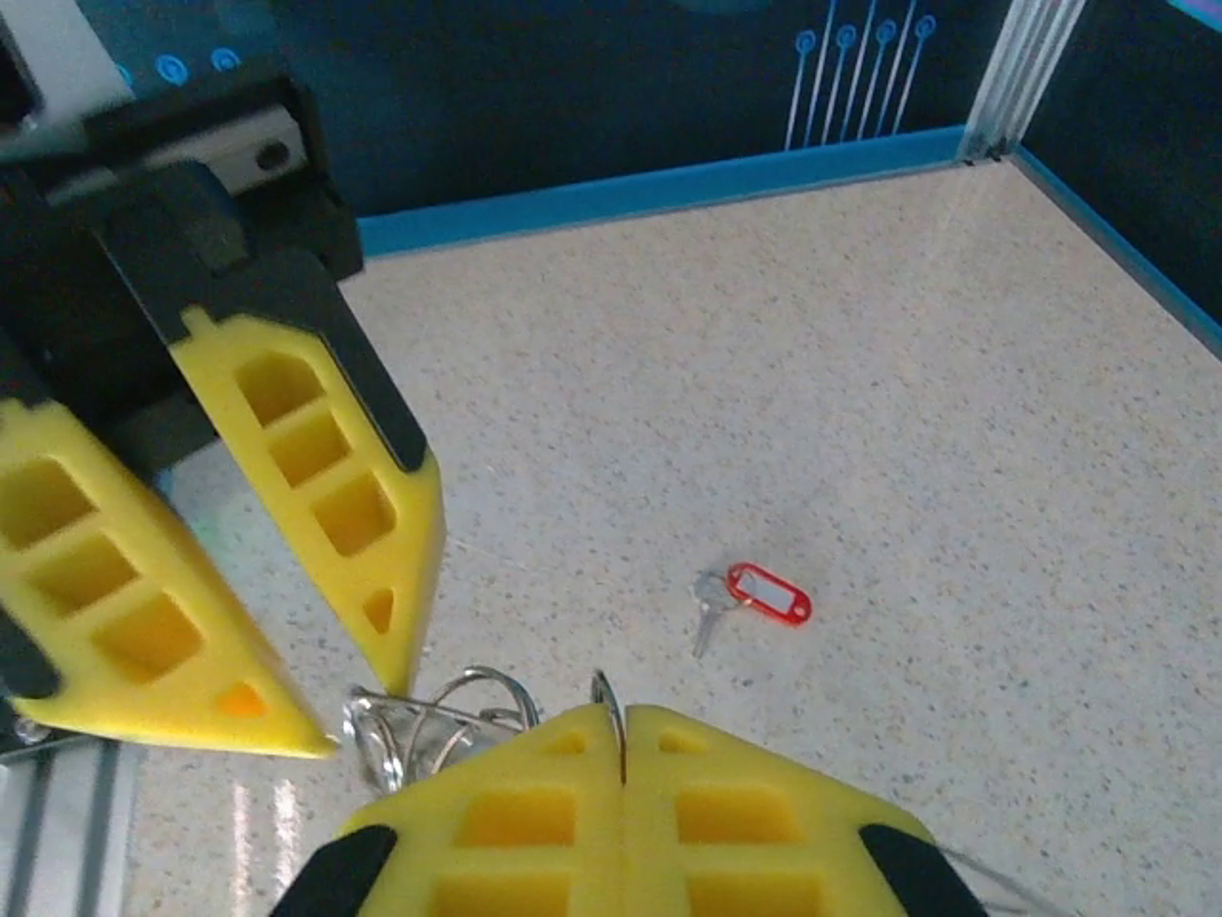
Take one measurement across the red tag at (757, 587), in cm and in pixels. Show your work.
Real size: about 4.8 cm
Endpoints: (728, 573), (810, 614)
Size in pixels = sqrt((810 - 728)^2 + (614 - 573)^2) = 92 px
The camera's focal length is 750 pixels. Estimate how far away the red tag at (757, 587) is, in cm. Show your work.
Distance = focal length * real size / size in pixels = 750 * 4.8 / 92 = 39.1 cm
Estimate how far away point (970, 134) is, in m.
0.722
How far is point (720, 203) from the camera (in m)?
0.631
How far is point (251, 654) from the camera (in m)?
0.108
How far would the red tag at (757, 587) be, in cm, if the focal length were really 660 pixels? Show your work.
Distance = focal length * real size / size in pixels = 660 * 4.8 / 92 = 34.4 cm
